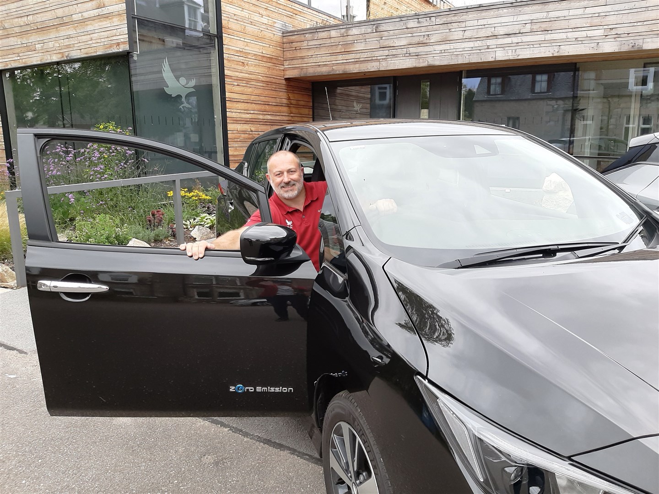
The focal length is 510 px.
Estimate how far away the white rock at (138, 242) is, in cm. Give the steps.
Edge pixels: (126, 244), (150, 246)
Physical size ≈ 26.6 cm
Size in the image = √((150 - 126)² + (246 - 244)²) = 24 px
Depth = focal length · physical size / size in the image = 510 · 26.6 / 24 = 565.2 cm
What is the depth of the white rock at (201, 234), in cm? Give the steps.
Edge pixels: (190, 235), (213, 232)
Physical size ≈ 34.1 cm
Size in the image = √((213 - 190)² + (235 - 232)²) = 23 px
Depth = focal length · physical size / size in the image = 510 · 34.1 / 23 = 756.1 cm
